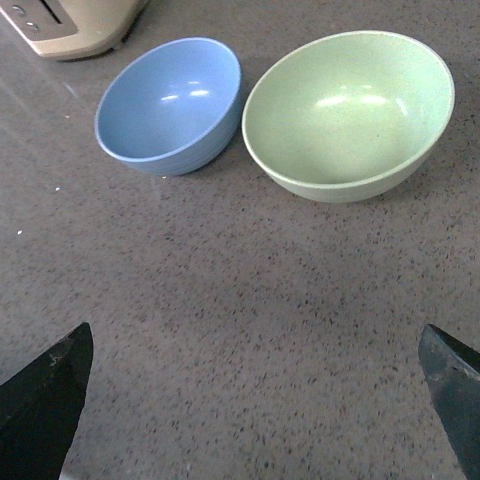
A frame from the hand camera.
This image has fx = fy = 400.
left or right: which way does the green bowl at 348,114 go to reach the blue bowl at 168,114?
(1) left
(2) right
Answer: 1
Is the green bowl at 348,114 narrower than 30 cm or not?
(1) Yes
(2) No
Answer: 1
